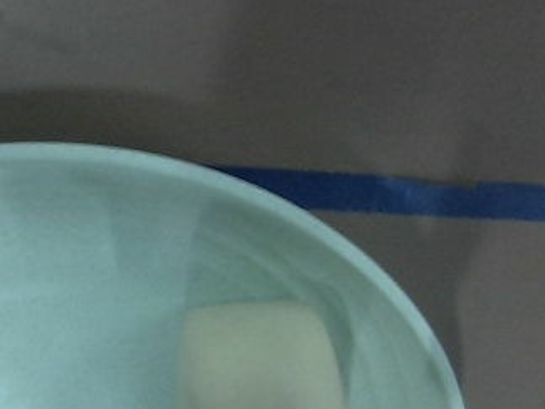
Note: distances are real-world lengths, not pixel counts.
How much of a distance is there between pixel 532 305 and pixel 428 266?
0.032 metres

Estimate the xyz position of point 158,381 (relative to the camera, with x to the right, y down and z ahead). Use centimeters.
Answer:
(-2.9, 4.5, 19.6)

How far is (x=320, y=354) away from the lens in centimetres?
17.2

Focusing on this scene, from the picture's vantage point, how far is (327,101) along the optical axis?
0.575ft

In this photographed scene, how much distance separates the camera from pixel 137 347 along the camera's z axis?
0.190 meters

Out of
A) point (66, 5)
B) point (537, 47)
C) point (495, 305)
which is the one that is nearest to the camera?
point (66, 5)

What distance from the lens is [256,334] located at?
0.171 m

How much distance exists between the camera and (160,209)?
17.1 cm

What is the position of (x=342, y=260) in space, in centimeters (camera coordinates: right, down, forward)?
(1.4, 1.2, 16.4)

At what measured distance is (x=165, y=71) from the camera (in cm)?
16.6

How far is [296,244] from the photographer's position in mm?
169

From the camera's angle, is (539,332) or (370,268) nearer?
(370,268)

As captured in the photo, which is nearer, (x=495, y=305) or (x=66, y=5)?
(x=66, y=5)

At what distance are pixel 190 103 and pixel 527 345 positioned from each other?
113 millimetres

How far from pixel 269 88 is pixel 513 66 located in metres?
0.055

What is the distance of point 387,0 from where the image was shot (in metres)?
0.168

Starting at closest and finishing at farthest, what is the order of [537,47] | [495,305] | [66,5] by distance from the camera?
[66,5], [537,47], [495,305]

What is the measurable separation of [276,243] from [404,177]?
3.6 cm

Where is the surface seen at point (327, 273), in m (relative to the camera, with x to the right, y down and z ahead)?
(0.012, 0.015, 0.175)

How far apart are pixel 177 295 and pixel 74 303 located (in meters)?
0.025

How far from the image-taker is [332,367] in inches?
6.86

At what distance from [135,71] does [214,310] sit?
58 mm

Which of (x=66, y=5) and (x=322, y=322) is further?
(x=322, y=322)
